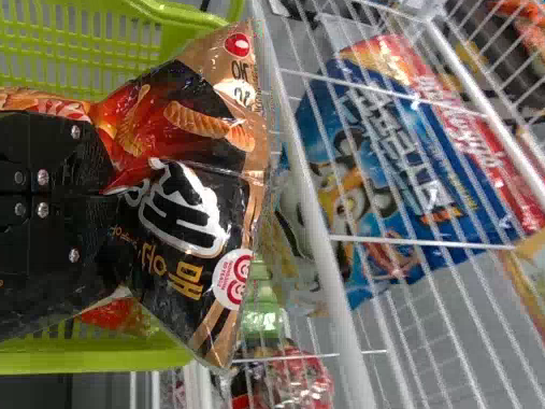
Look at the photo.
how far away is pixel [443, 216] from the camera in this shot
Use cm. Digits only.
40.1
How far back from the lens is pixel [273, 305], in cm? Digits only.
78.3
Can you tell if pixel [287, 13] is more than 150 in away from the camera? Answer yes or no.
no
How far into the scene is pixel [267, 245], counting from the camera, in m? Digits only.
0.552
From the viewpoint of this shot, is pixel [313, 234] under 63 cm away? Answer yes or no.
yes
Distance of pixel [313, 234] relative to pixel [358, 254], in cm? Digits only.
20.4
